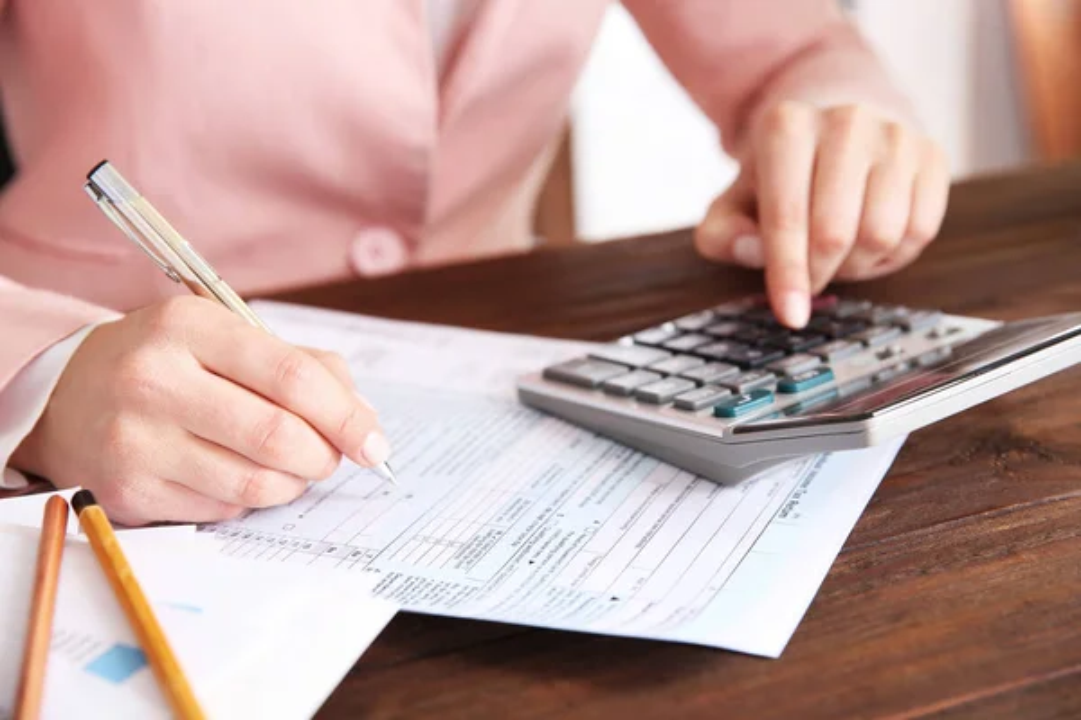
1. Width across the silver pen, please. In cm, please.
1.1
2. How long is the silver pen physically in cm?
12.8
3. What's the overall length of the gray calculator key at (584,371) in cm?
2.7
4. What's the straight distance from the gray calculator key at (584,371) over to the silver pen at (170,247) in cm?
14.4
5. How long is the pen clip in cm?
4.0
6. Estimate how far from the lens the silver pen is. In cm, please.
53.0
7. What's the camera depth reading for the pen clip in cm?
53.3
